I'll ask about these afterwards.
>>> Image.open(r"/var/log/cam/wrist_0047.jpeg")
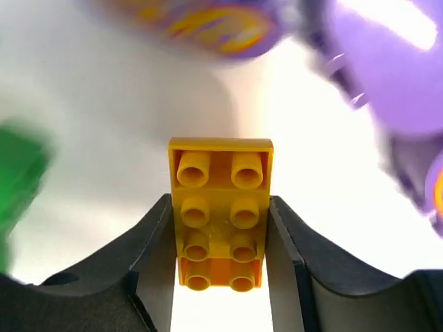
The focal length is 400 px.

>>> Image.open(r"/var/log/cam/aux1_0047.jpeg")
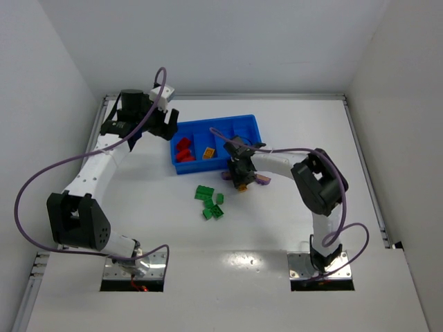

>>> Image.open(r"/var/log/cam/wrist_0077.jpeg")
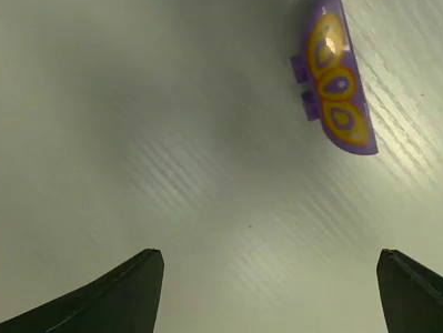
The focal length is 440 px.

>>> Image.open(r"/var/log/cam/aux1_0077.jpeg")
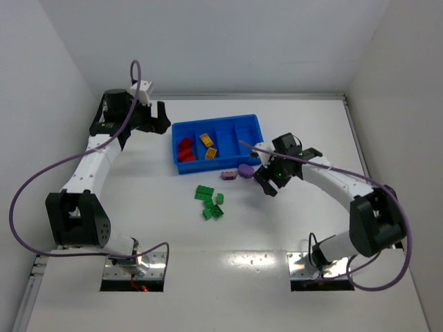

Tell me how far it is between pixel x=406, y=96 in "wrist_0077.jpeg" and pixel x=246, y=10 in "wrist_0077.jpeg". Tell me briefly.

It's about 7.9 cm.

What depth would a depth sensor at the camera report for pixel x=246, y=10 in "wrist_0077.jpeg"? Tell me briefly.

It's about 18.6 cm away.

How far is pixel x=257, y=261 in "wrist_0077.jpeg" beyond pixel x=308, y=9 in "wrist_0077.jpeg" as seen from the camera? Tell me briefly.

The gap is 4.2 cm.

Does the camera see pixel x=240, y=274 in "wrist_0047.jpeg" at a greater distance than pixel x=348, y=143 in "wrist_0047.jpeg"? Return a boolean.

false

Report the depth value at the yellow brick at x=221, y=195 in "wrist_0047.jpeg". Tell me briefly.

It's roughly 12.6 cm from the lens.

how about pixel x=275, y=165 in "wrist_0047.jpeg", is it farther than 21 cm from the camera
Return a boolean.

false

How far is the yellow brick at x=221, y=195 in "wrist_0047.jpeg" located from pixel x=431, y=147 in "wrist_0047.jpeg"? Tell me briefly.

Roughly 7.6 cm.

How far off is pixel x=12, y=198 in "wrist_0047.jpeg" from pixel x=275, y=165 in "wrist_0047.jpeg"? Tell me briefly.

I'd say 10.3 cm.

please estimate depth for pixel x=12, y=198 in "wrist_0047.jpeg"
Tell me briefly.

Approximately 14.5 cm.

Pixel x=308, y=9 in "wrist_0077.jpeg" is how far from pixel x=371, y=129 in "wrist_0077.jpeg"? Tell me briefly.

roughly 5.8 cm

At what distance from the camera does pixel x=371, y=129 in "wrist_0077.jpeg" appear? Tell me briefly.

About 16.6 cm from the camera.

